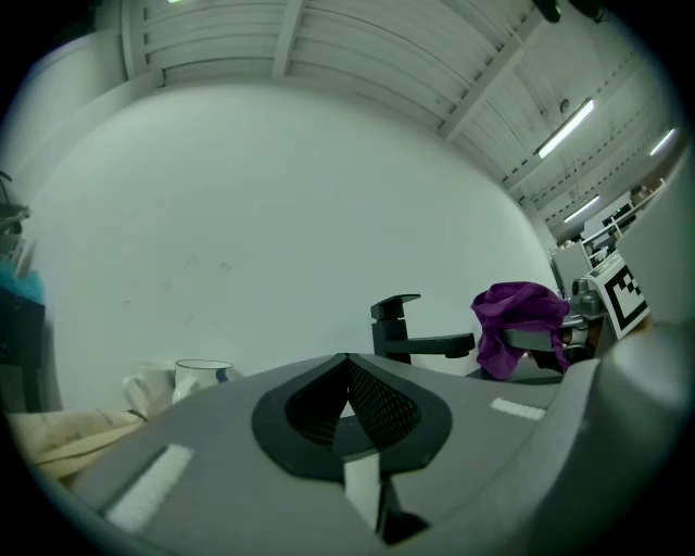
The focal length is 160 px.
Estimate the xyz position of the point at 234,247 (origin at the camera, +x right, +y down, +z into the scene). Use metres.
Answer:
(-0.210, -0.054, 0.267)

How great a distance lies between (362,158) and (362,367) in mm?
648

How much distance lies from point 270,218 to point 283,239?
5.9 cm

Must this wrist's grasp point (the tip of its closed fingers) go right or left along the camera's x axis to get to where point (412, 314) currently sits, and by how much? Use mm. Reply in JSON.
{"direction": "right", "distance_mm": 133}

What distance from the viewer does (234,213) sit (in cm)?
28.9

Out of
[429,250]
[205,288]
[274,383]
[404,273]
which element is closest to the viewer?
[274,383]

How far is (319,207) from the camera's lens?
0.365 meters

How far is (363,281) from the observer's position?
329mm

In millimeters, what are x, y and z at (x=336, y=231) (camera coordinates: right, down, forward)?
(-25, -98, 353)

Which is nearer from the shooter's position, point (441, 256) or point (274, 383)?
point (274, 383)

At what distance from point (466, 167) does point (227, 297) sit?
1.730 meters

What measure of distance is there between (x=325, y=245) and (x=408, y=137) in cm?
106.3

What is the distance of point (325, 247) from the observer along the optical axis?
13.01 inches

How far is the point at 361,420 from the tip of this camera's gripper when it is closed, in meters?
0.048

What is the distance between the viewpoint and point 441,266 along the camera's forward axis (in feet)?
1.416

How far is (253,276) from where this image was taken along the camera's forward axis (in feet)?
0.859

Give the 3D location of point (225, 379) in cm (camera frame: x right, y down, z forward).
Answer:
(-14.6, 12.4, 15.0)

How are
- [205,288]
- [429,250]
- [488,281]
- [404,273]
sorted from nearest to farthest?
[205,288]
[404,273]
[429,250]
[488,281]

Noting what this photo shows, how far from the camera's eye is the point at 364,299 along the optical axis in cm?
31.7

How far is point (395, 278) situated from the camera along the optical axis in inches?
14.17

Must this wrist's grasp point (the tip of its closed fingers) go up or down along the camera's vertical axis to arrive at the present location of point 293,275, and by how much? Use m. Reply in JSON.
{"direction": "up", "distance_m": 0.055}

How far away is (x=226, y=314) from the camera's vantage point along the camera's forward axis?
0.737 feet

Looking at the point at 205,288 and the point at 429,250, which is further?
the point at 429,250

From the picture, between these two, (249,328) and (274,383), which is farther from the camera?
(249,328)

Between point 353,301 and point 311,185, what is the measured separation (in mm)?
310

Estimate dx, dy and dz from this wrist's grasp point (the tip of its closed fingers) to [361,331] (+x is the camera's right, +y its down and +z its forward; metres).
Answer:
(0.017, 0.049, 0.181)

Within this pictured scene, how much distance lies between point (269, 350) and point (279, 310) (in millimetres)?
67
